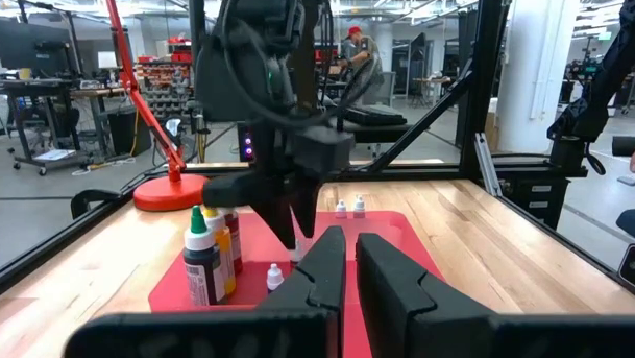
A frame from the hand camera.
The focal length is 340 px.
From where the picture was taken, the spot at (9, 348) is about 0.9ft away.
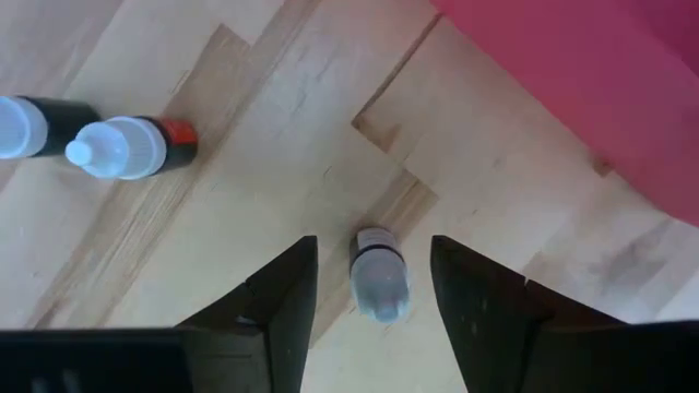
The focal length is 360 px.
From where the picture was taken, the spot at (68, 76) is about 0.4ft away.
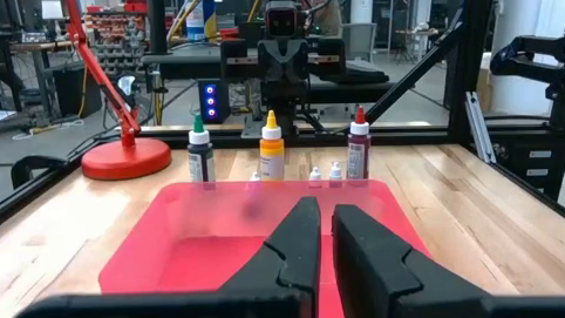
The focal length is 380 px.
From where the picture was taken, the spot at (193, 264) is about 1.4ft away.
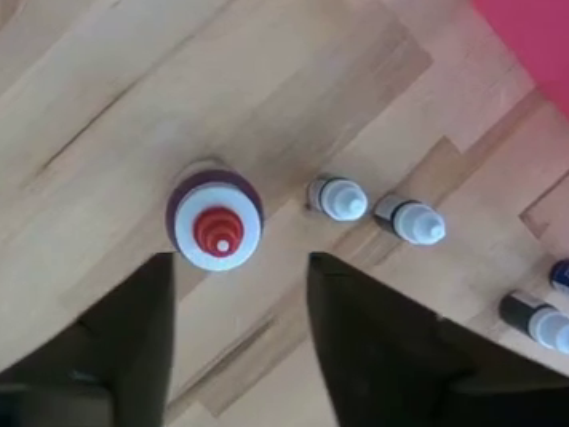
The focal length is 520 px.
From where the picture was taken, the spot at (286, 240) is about 0.9ft away.
